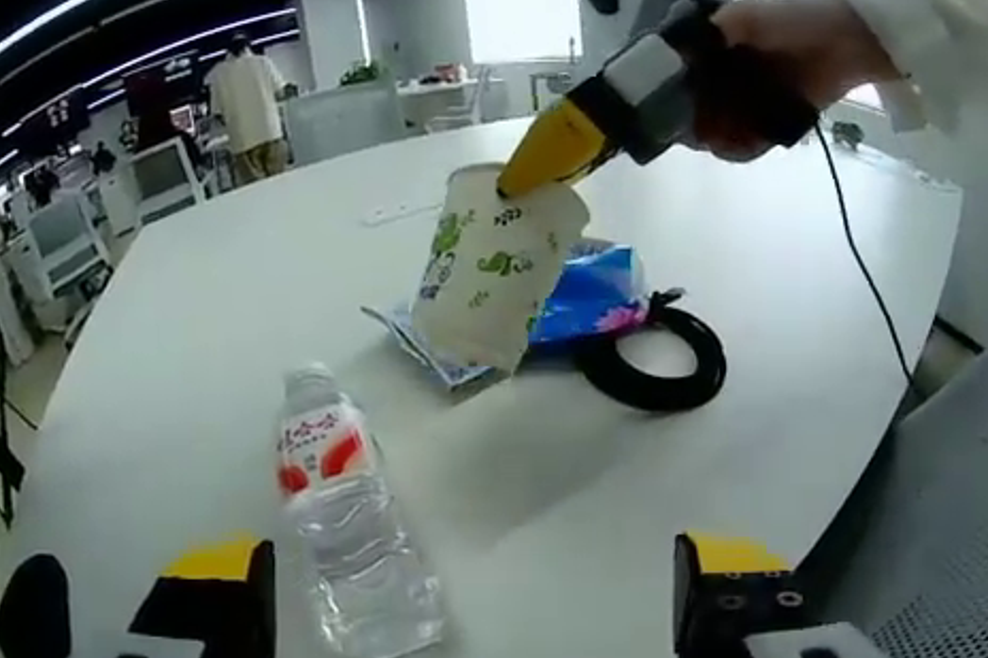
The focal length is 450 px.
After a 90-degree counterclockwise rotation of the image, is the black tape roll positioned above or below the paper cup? above
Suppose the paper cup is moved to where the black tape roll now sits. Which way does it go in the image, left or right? right
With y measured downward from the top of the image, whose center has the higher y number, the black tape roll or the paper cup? the black tape roll
